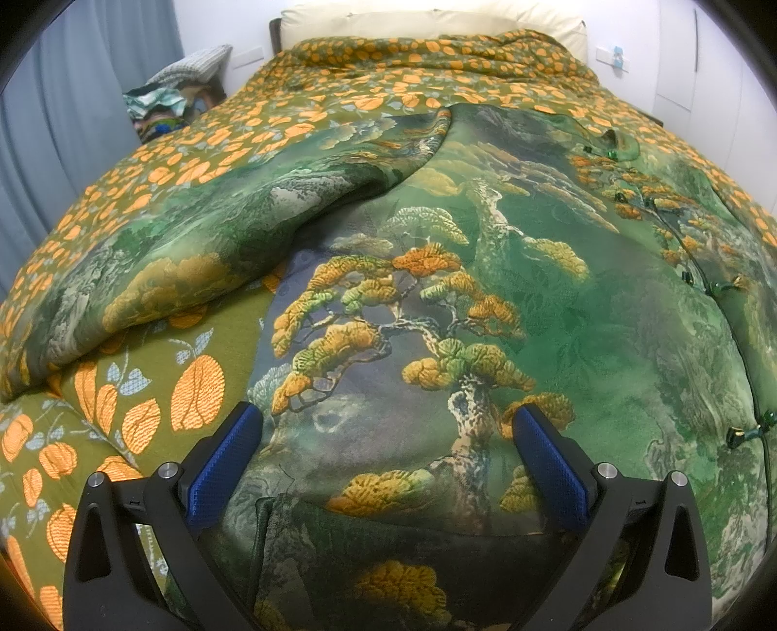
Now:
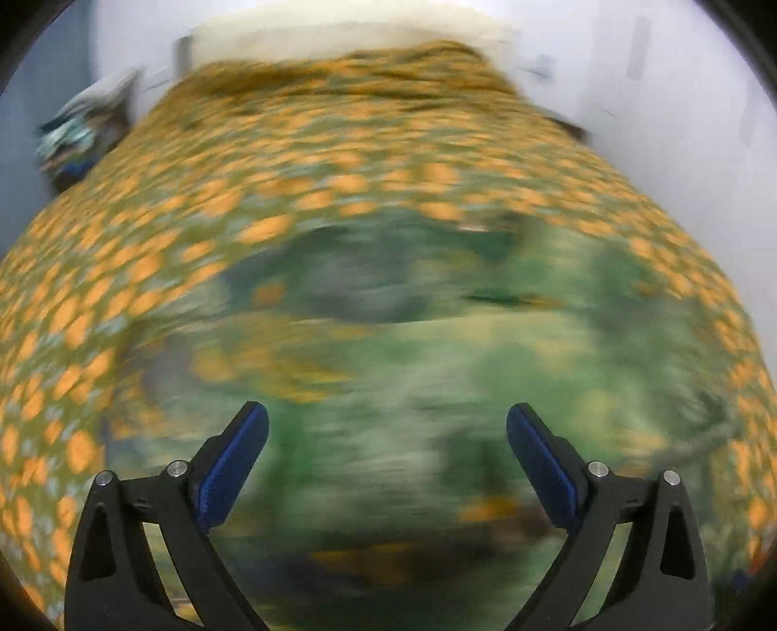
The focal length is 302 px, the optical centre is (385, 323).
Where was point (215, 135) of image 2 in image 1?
[328, 87]
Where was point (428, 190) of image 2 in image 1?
hidden
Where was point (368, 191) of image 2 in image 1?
hidden
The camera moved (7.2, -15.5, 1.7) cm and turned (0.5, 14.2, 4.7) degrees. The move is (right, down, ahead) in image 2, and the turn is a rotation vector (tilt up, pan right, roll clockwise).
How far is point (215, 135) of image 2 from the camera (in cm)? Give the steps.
Match in image 1: (328, 87)
Lens distortion: too large to triangulate
Depth by eye ≈ 59.2 cm
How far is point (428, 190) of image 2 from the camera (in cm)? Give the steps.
Match in image 1: hidden, so can't triangulate
Depth by eye ≈ 39.3 cm
